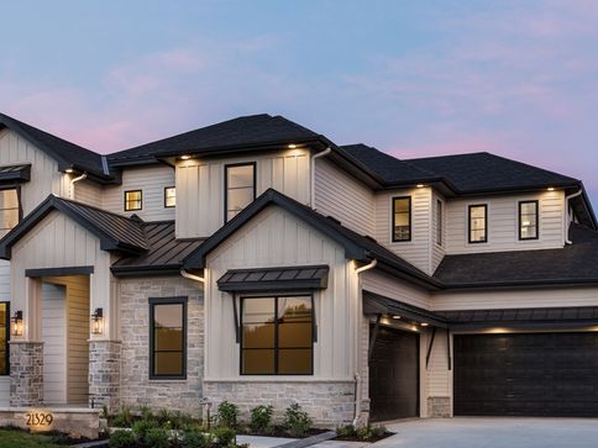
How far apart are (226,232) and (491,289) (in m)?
8.61

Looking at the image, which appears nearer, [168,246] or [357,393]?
[357,393]

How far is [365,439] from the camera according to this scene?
18.8 meters

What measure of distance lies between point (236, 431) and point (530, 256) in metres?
11.9

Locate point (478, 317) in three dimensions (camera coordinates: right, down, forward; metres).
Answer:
(4.99, 2.61, 26.40)

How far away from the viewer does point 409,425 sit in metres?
23.1

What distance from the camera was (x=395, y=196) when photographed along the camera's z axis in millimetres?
28103

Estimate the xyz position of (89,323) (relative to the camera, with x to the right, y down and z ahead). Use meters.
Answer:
(-5.59, 2.67, 25.16)

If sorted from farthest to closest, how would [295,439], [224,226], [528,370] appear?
[528,370] > [224,226] > [295,439]

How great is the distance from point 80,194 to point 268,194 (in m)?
7.36

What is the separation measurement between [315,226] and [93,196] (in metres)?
8.74

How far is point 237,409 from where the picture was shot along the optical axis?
843 inches

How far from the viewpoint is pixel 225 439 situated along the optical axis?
55.0 ft

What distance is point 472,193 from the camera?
2877 cm

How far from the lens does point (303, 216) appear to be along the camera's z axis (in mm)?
21346

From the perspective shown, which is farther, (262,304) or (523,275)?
(523,275)

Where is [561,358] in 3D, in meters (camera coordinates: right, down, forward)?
(7.17, 3.68, 26.03)

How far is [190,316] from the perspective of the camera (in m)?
23.2

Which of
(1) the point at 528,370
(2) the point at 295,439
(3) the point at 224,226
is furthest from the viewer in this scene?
(1) the point at 528,370

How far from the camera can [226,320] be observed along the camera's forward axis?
22.0m

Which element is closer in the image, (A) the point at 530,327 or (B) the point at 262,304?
(B) the point at 262,304

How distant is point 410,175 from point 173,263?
8.26 m

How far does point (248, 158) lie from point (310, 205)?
88.5 inches
